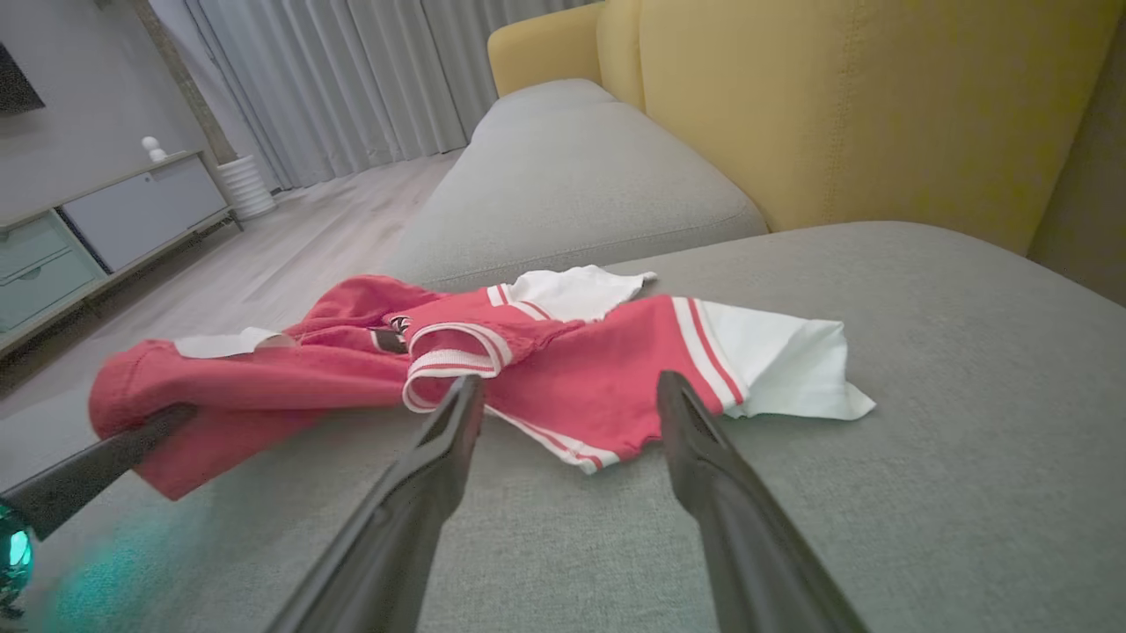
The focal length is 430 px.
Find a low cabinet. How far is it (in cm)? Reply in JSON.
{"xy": [105, 220], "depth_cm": 183.1}
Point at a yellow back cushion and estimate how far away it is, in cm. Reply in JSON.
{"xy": [837, 105], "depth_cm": 45.2}
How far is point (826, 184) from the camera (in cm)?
50.0
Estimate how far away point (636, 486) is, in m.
0.204
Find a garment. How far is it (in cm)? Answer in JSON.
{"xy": [571, 360], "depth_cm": 24.9}
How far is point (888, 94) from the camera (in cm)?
42.5
